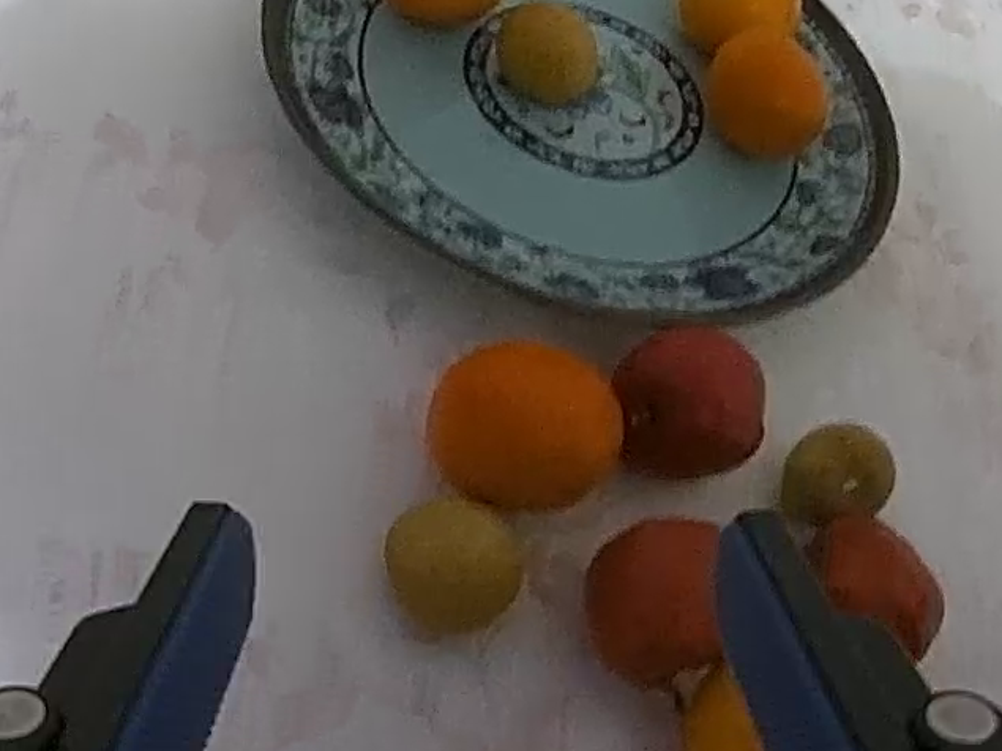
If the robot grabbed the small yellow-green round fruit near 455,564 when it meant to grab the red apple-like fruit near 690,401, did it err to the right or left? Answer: left
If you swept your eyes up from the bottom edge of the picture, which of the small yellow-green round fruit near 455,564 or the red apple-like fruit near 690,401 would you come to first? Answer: the small yellow-green round fruit
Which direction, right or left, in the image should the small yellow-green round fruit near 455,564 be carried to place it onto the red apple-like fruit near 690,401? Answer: right
